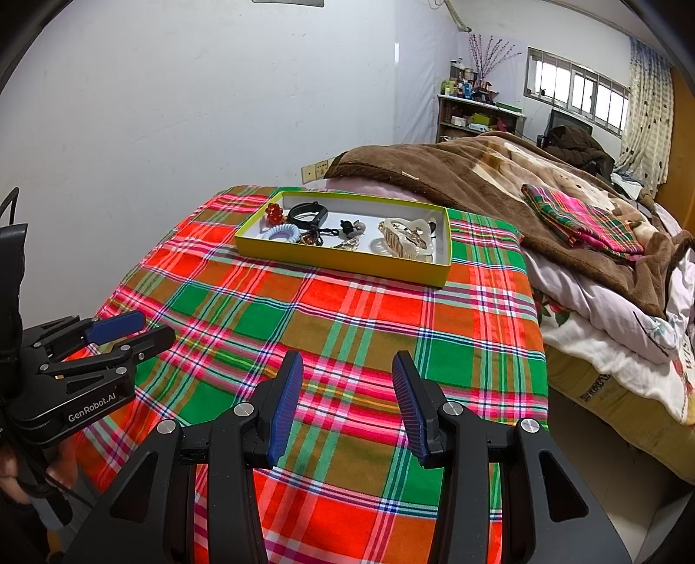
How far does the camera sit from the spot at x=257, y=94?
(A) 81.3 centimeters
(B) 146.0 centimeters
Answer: (A) 81.3 centimeters
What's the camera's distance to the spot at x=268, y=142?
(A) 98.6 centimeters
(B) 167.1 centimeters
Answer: (A) 98.6 centimeters
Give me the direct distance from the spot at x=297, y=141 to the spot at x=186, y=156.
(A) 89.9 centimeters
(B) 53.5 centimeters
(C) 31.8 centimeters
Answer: (B) 53.5 centimeters
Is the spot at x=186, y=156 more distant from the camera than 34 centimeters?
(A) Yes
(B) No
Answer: (A) Yes
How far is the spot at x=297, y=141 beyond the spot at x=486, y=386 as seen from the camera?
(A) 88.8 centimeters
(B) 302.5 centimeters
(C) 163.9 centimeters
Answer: (A) 88.8 centimeters
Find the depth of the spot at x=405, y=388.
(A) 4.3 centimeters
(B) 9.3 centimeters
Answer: (B) 9.3 centimeters
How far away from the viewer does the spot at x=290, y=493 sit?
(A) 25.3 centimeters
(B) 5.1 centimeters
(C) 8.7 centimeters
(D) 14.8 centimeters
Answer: (D) 14.8 centimeters
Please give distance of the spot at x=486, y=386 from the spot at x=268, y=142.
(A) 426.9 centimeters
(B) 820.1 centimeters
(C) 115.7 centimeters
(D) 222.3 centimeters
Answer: (C) 115.7 centimeters
